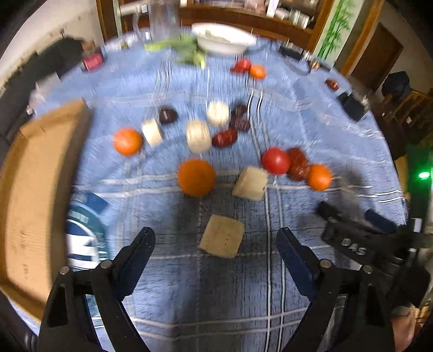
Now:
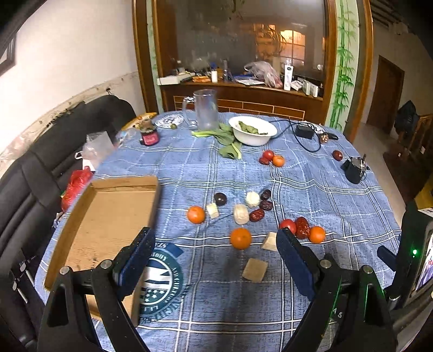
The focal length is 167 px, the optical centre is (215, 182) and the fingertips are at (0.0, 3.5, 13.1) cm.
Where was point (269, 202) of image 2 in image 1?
[244, 122]
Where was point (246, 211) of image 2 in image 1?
[206, 130]
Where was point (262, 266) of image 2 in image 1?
[236, 229]
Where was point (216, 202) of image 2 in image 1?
[160, 120]
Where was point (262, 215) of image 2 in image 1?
[233, 138]
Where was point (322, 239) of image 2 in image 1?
[326, 185]
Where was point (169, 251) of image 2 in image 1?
[90, 207]
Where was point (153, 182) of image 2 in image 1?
[77, 105]
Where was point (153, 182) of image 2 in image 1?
[77, 106]
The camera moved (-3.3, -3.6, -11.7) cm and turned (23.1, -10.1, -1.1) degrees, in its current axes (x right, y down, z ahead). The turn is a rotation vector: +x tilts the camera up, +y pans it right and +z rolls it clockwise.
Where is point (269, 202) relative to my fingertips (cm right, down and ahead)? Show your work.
Same point in image 1: (244, 122)
Lens distortion: too large to triangulate
Depth by eye ≈ 31.7 cm
Right of the camera ≈ 10.6 cm
Down from the camera ≈ 4.1 cm
Offset = (right, down, depth) - fingertips = (10.6, 4.1, 31.7) - (0.0, 3.5, 13.1) = (10.6, 0.6, 18.6) cm
Between the fingers? no
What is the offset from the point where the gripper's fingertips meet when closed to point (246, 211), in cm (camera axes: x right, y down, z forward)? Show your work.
Same point in image 1: (206, 130)
Lens distortion: too large to triangulate
Depth by eye ≈ 29.8 cm
Right of the camera = (x - centre x) × depth / focal length = (246 - 215) × 29.8 / 167 = 5.5 cm
Down from the camera = (y - centre y) × depth / focal length = (211 - 182) × 29.8 / 167 = 5.2 cm
Offset = (right, down, depth) - fingertips = (5.5, 5.2, 29.8) - (0.0, 3.5, 13.1) = (5.5, 1.7, 16.7) cm
Between the fingers? no
